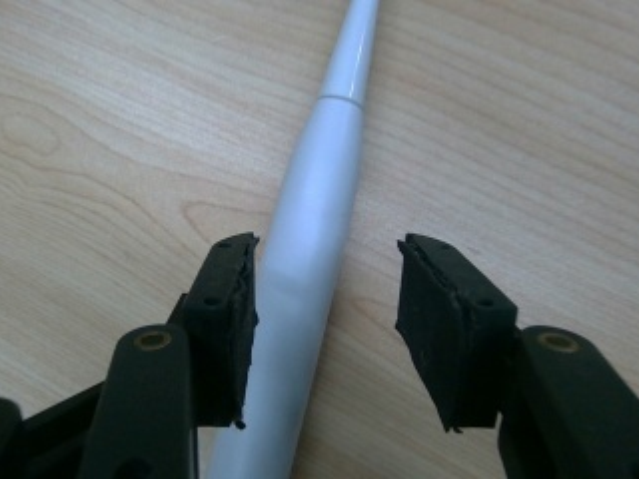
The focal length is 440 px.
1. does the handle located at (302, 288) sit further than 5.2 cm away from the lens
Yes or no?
yes
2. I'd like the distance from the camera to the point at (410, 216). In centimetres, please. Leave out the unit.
15.0
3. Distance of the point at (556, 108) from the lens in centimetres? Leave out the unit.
15.4
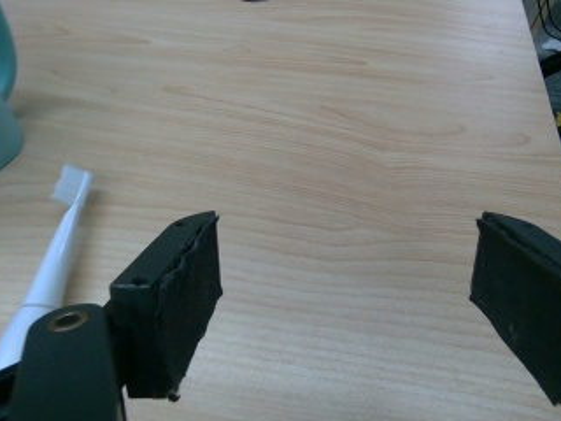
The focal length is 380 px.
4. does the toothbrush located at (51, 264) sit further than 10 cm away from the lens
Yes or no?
yes
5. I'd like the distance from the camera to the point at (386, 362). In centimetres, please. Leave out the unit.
16.8
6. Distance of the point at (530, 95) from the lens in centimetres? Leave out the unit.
26.5
